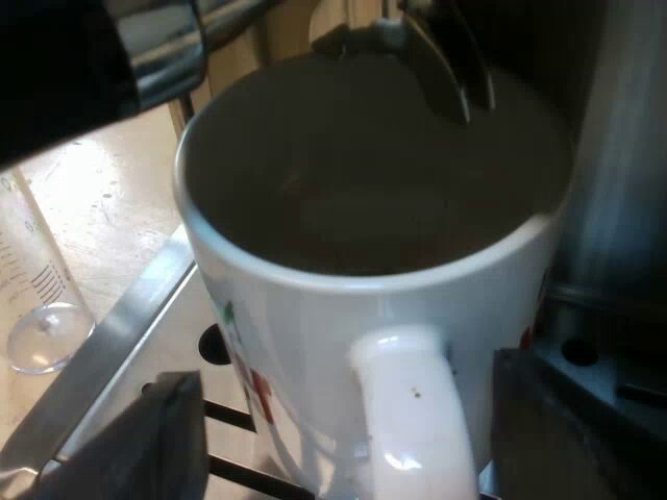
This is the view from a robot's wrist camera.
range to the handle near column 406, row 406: 10.2 centimetres
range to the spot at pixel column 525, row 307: 13.1 centimetres
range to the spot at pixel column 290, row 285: 10.9 centimetres
